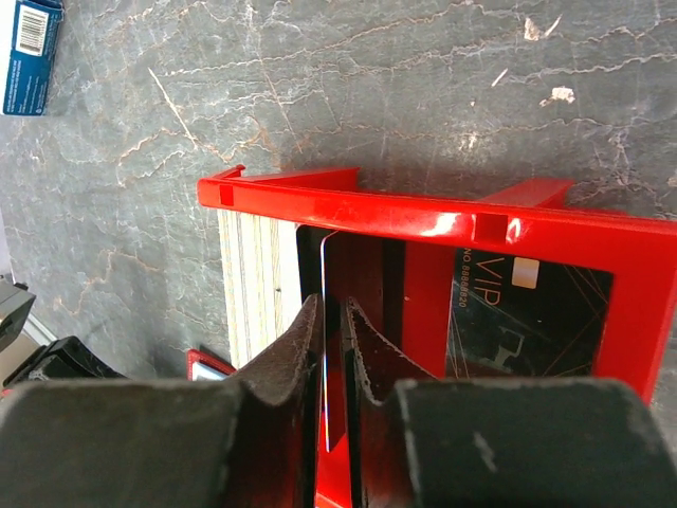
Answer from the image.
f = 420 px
Does the camera see the surface at (346, 476) at a greater distance than the surface at (286, 36)?
a: No
b: Yes
a
In the actual world, the surface at (95, 369) is how far from the surface at (139, 346)?
a: 65 mm
b: 35 mm
a
I'd like to know which is nearer the camera: the surface at (506, 44) or the surface at (61, 254).
a: the surface at (506, 44)
b: the surface at (61, 254)
a
Let me know the depth of the surface at (95, 369).
a: 321 mm
b: 178 mm
c: 578 mm
a
Could you estimate how far the surface at (139, 346) is from the camera?
a: 247 mm
b: 602 mm
c: 386 mm
c
